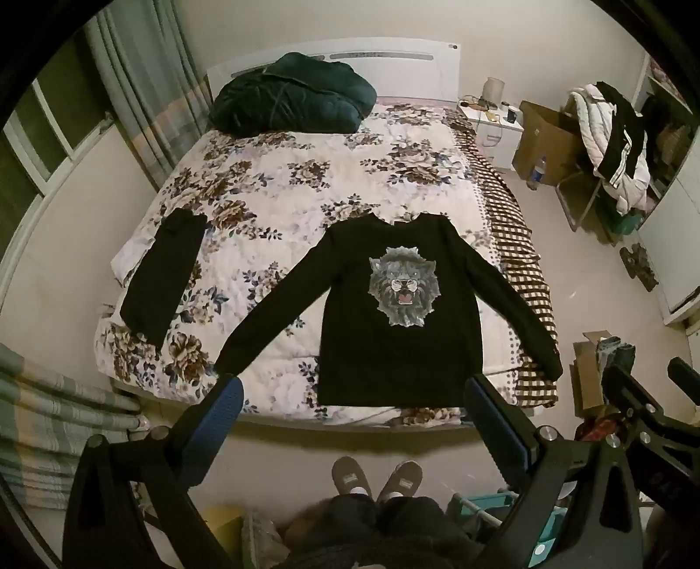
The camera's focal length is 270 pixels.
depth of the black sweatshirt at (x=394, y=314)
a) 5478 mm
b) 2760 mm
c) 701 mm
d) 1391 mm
c
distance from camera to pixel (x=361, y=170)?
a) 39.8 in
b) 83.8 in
a
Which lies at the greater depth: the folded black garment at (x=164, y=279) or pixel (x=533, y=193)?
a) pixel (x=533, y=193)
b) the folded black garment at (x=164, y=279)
a
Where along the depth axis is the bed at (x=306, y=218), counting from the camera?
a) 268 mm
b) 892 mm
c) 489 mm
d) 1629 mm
b
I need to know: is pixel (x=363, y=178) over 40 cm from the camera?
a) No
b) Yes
b
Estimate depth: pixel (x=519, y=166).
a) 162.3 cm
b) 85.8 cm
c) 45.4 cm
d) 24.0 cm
a
